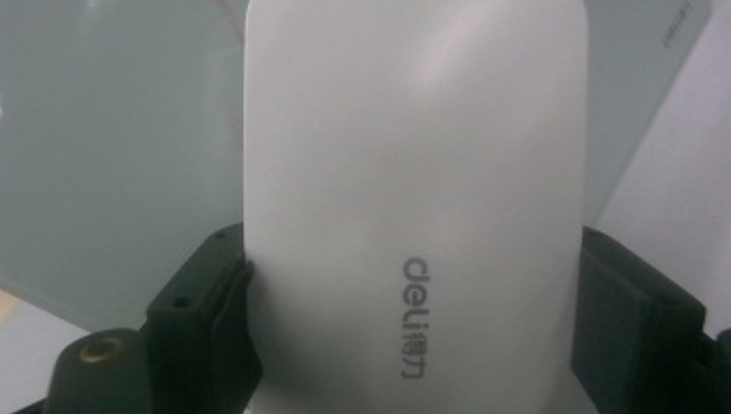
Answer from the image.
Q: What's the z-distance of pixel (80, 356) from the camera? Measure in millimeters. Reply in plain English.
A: The range from the camera to pixel (80, 356) is 64 millimeters.
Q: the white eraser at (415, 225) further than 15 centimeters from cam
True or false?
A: false
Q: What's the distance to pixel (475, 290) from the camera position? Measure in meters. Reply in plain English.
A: From the lens, pixel (475, 290) is about 0.083 meters away.
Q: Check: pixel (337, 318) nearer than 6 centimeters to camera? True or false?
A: false
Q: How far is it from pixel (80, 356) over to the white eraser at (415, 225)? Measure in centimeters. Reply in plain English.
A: As the crow flies, pixel (80, 356) to the white eraser at (415, 225) is 5.5 centimeters.
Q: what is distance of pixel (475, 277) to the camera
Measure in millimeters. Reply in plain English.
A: Pixel (475, 277) sits 82 millimeters from the camera.
